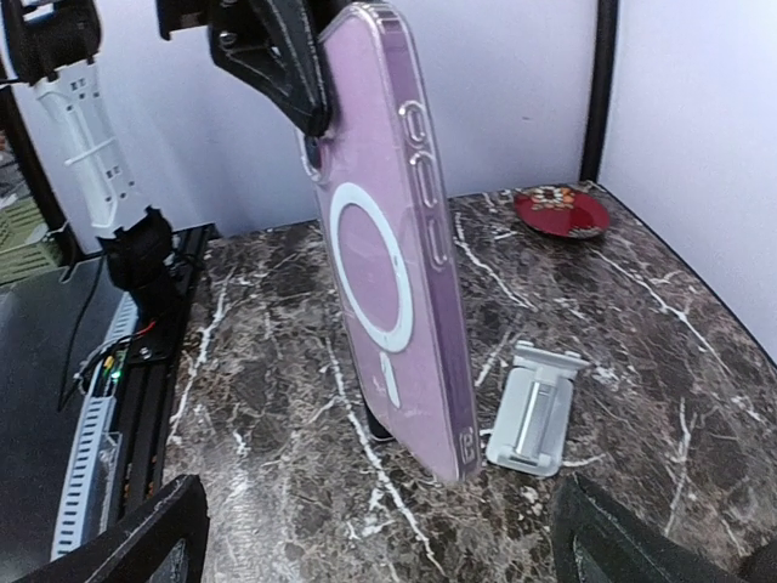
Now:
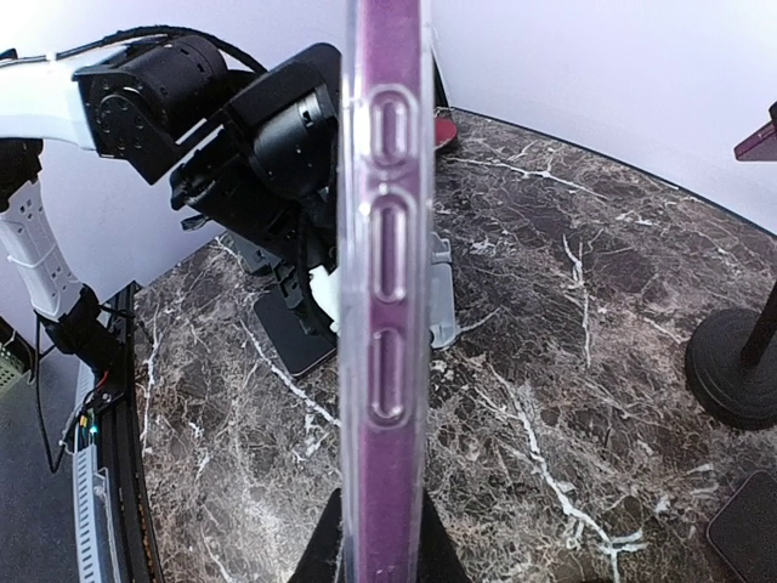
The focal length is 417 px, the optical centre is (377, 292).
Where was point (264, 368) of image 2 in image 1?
[340, 411]
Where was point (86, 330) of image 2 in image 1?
[151, 272]
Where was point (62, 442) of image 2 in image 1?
[78, 376]
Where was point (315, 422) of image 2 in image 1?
[382, 501]
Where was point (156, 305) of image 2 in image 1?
[231, 266]
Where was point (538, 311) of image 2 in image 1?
[638, 474]
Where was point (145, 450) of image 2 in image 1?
[172, 436]
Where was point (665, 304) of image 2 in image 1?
[743, 512]
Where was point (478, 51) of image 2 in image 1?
[659, 150]
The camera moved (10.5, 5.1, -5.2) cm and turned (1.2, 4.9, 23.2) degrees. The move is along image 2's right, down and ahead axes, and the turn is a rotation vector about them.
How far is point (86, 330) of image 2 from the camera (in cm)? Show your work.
Same point in image 1: (151, 272)
Lens distortion: too large to triangulate
Estimated depth ≈ 47.4 cm
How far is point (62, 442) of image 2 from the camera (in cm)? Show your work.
Same point in image 1: (78, 376)
Lens distortion: too large to triangulate
Estimated depth ≈ 44.5 cm
